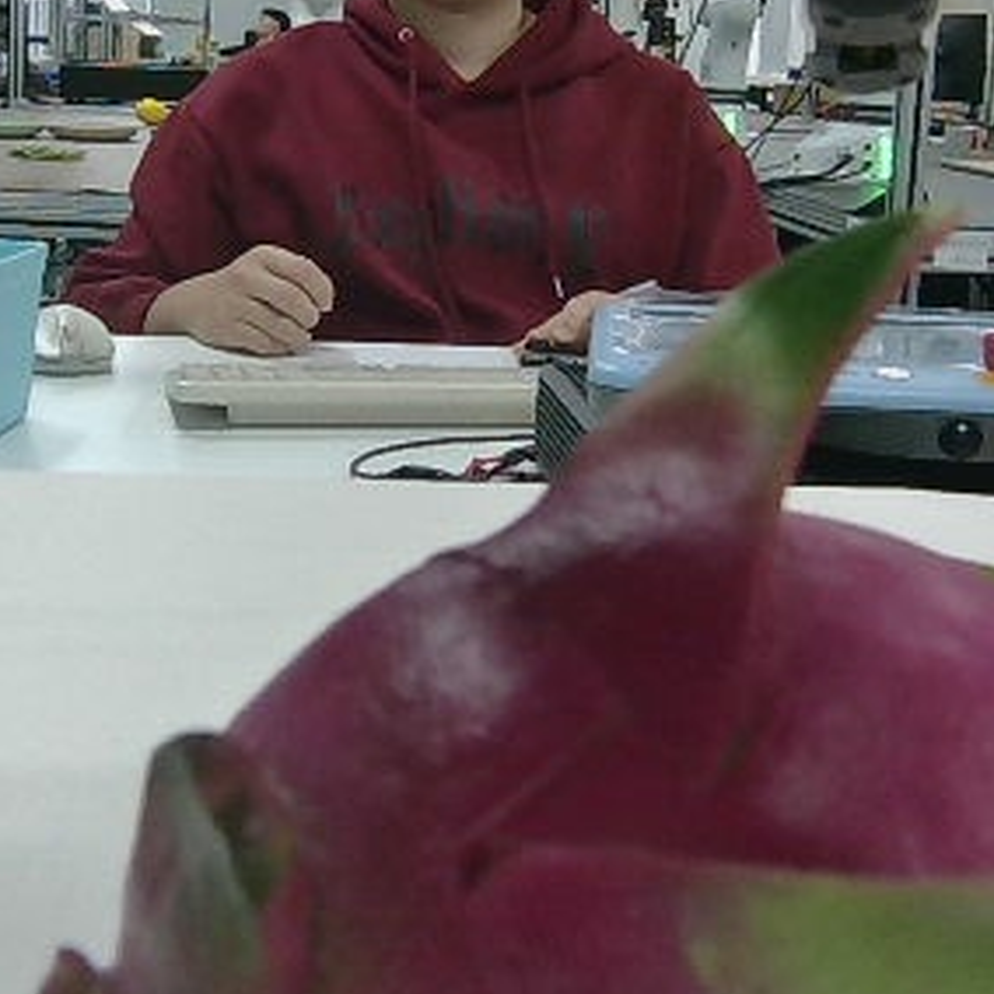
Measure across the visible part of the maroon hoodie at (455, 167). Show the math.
True size ≈ 55.4 cm
Edges: (134, 179), (742, 157)
Size in pixels = √((742 − 134)² + (179 − 157)²) = 608 px
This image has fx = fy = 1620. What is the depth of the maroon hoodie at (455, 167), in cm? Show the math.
Distance from the camera = focal length × true size / size in pixels = 1620 × 55.4 / 608 = 147.6 cm
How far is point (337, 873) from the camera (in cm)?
13.3
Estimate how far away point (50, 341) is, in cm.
108.3
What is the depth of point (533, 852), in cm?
12.8
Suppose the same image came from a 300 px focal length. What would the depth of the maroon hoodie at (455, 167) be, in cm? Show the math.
Distance from the camera = focal length × true size / size in pixels = 300 × 55.4 / 608 = 27.3 cm
